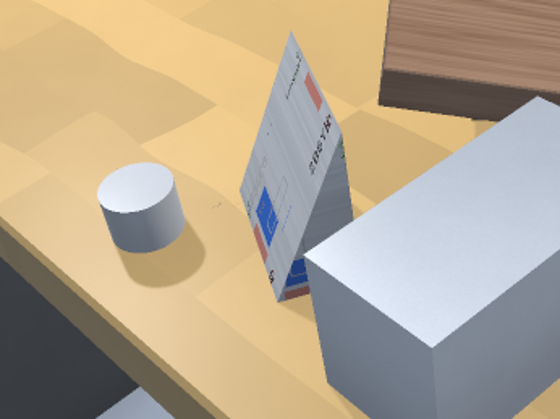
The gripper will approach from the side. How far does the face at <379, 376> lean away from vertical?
0°
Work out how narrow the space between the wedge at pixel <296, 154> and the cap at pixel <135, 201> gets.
0.020 metres
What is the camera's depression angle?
40°
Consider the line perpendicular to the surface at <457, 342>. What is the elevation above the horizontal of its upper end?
1°
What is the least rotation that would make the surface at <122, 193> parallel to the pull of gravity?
90°
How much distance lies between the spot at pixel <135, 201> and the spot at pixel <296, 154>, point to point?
0.058 metres
